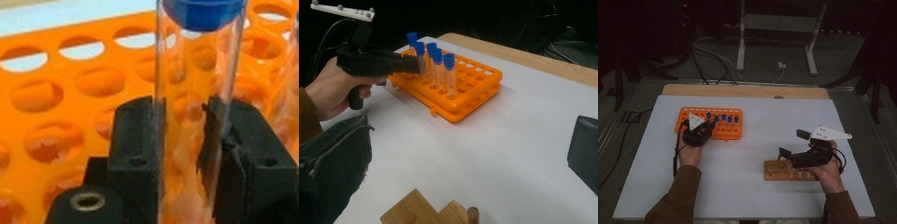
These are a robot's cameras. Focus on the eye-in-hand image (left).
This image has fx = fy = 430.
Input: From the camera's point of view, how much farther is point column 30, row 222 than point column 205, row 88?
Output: 0.042 m
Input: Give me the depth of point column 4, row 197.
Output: 0.116 m
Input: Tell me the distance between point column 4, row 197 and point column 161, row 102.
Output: 0.065 m
